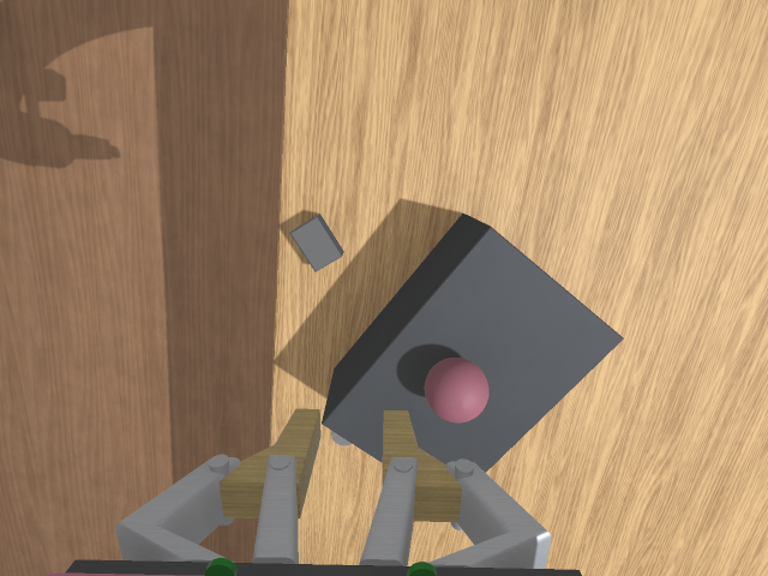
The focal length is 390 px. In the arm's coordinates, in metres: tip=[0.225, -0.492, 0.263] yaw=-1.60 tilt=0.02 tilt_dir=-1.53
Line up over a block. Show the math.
Block: pixel (317, 243)
Spot straight below the gripper: (369, 261)
Gap right in the picture ≈ -0.043 m
Gap up in the picture ≈ 0.021 m
Picture right, in the arm's axes = (cos(yaw), sin(yaw)) = (cos(-1.60), sin(-1.60)) = (-0.029, -1.000)
Picture up, in the arm's axes = (-sin(yaw), cos(yaw)) = (1.000, -0.029)
Move = gap right × picture right + gap up × picture up = -0.043 × (-0.029, -1.000) + 0.021 × (1.000, -0.029) = (0.022, 0.042) m
Goal = tip + move = (0.225, -0.492) + (0.022, 0.042) = (0.247, -0.450) m
Length of the move = √(0.022² + 0.042²) = 0.047 m
Lined up to begin with (within 0.02 m)? 0.047 ≥ 0.02, so no
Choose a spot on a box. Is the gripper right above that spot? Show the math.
Box: pixel (479, 324)
Spot straight below the gripper: (369, 261)
Gap right in the picture ≈ 0.080 m
Gap up in the picture ≈ -0.025 m
Picture right, in the arm's axes = (cos(yaw), sin(yaw)) = (cos(-1.60), sin(-1.60)) = (-0.029, -1.000)
Picture up, in the arm's axes = (-sin(yaw), cos(yaw)) = (1.000, -0.029)
Move = gap right × picture right + gap up × picture up = 0.080 × (-0.029, -1.000) + (-0.025) × (1.000, -0.029) = (-0.027, -0.079) m
Goal = tip + move = (0.225, -0.492) + (-0.027, -0.079) = (0.198, -0.571) m
Length of the move = √((-0.027)² + (-0.079)²) = 0.083 m
Lined up (within 0.02 m)? 0.083 ≥ 0.02, so no
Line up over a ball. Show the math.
Ball: pixel (456, 390)
Spot straight below the gripper: (369, 261)
Gap right in the picture ≈ 0.058 m
Gap up in the picture ≈ -0.053 m
Picture right, in the arm's axes = (cos(yaw), sin(yaw)) = (cos(-1.60), sin(-1.60)) = (-0.029, -1.000)
Picture up, in the arm's axes = (-sin(yaw), cos(yaw)) = (1.000, -0.029)
Move = gap right × picture right + gap up × picture up = 0.058 × (-0.029, -1.000) + (-0.053) × (1.000, -0.029) = (-0.055, -0.056) m
Goal = tip + move = (0.225, -0.492) + (-0.055, -0.056) = (0.170, -0.548) m
Length of the move = √((-0.055)² + (-0.056)²) = 0.078 m
Lined up to begin with (within 0.02 m)? 0.078 ≥ 0.02, so no
